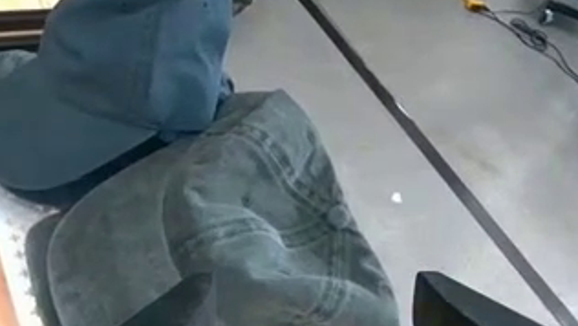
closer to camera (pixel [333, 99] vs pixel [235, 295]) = pixel [235, 295]
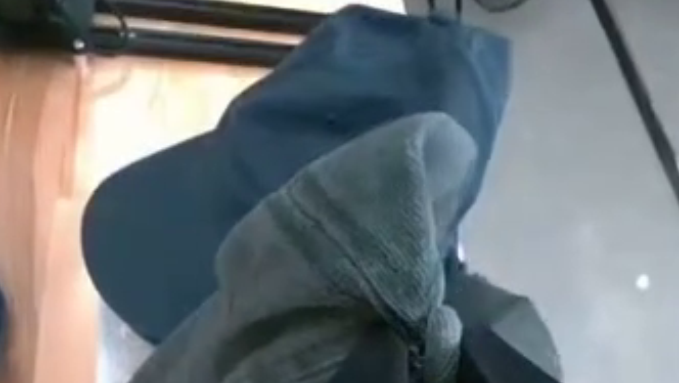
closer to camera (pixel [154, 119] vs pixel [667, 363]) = pixel [154, 119]
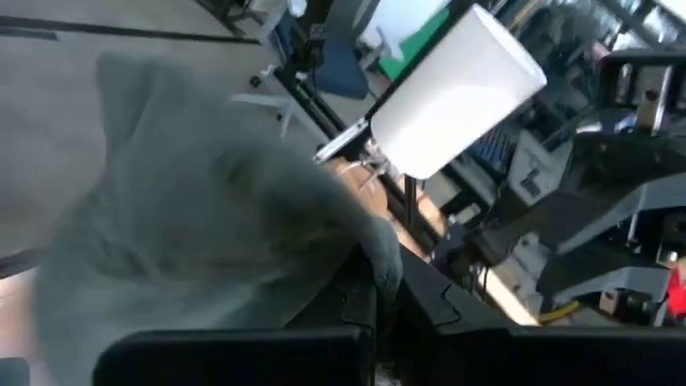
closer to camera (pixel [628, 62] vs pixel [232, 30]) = pixel [628, 62]
